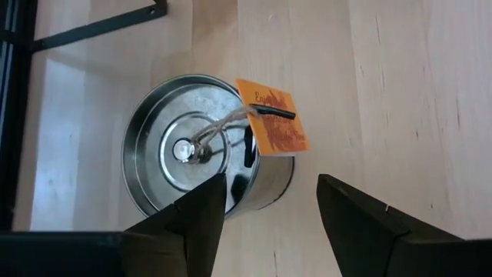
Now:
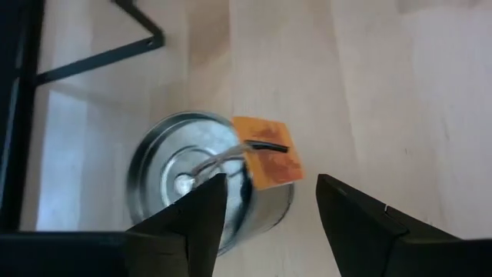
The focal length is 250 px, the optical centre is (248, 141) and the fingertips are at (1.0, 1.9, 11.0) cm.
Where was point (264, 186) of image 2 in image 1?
[267, 153]
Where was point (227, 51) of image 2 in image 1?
[234, 21]
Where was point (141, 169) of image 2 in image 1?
[140, 134]
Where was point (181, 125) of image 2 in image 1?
[182, 90]
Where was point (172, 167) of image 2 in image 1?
[172, 133]
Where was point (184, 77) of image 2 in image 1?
[187, 48]
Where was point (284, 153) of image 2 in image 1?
[290, 121]
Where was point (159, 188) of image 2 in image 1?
[158, 154]
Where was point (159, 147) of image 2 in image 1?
[159, 113]
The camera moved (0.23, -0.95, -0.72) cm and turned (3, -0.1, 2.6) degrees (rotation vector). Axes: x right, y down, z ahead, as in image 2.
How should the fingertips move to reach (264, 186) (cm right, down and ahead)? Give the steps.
Match in image 1: (267, 153)
Lens distortion: small
Corrected for the turn = (267, 153) rotated by (-3, 0.1, -2.6) degrees = (268, 165)
Parallax in y = 165 - 186 = -21 px
Pixels from centre = 165 - 141 = 24 px
Depth = (focal length * move down - pixels from centre * move ahead) / parallax = (250 * (-0.95) - 24 * (-0.72)) / (-21) = (-237.5 - (-17.28)) / (-21) = -220.22 / (-21) = 10.5 cm
Right of the camera = (x - centre x) * depth / focal length = (264 - 248) * 10.5 / 250 = 0.7 cm
Down from the camera = (y - centre y) * depth / focal length = (186 - 141) * 10.5 / 250 = 1.9 cm
Offset = (right, down, depth) - fingertips = (0.7, 1.9, 10.5) - (1.0, 1.9, 11.0) = (-0.3, 0.0, -0.5) cm
Between the fingers? yes
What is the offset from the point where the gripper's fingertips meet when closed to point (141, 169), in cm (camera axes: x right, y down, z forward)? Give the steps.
Match in image 1: (140, 134)
Lens distortion: small
Corrected for the turn = (140, 134) rotated by (-3, 0.1, -2.6) degrees = (141, 152)
Parallax in y = 152 - 169 = -17 px
Pixels from centre = 152 - 141 = 11 px
Depth = (focal length * move down - pixels from centre * move ahead) / parallax = (250 * (-0.95) - 11 * (-0.72)) / (-17) = (-237.5 - (-7.92)) / (-17) = -229.58 / (-17) = 13.5 cm
Right of the camera = (x - centre x) * depth / focal length = (141 - 248) * 13.5 / 250 = -5.8 cm
Down from the camera = (y - centre y) * depth / focal length = (169 - 141) * 13.5 / 250 = 1.5 cm
Offset = (right, down, depth) - fingertips = (-5.8, 1.5, 13.5) - (1.0, 1.9, 11.0) = (-6.8, -0.4, 2.5) cm
Between the fingers? no
